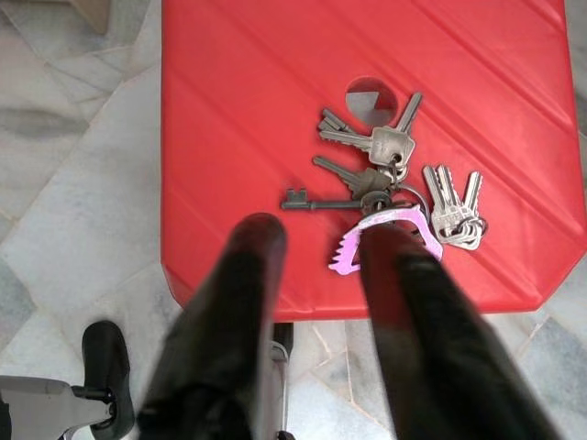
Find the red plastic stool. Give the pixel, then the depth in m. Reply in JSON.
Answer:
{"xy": [228, 111], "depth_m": 0.213}

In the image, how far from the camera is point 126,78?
0.659 meters

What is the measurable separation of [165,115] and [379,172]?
0.127m

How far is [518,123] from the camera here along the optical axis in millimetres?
214

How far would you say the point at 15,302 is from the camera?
2.071 feet

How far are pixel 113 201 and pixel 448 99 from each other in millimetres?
592

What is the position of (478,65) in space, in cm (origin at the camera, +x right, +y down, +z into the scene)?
(11.0, -8.9, 21.7)

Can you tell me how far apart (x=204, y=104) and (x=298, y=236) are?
0.306 ft

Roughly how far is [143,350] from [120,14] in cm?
60.0

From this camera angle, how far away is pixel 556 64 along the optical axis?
8.58 inches

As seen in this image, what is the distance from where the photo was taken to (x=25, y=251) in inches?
25.09

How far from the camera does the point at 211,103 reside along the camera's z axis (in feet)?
0.700

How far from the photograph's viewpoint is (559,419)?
0.646 meters

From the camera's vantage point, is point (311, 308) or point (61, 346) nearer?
point (311, 308)

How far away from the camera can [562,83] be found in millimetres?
217

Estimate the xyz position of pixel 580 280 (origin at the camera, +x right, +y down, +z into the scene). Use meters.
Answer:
(0.512, 0.114, 0.653)

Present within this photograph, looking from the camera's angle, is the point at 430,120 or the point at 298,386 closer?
the point at 430,120
